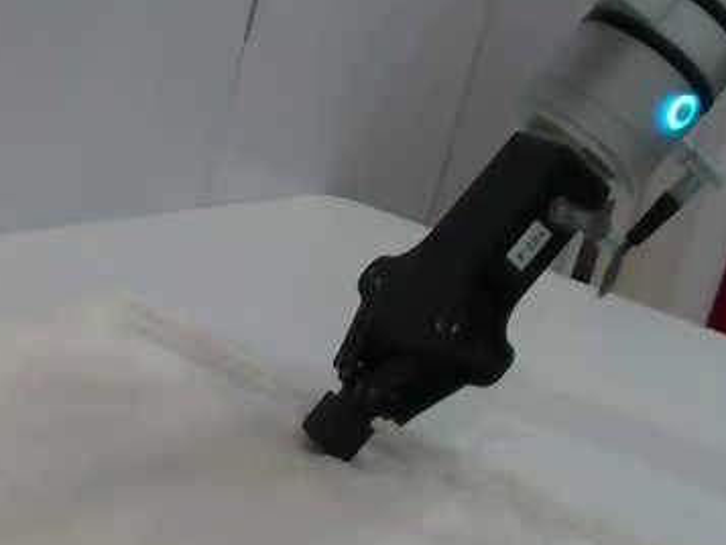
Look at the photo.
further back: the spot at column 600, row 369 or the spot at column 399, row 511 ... the spot at column 600, row 369
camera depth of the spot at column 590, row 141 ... 17.6 inches
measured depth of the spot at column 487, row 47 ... 46.1 inches
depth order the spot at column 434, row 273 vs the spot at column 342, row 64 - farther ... the spot at column 342, row 64
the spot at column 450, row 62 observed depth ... 43.9 inches
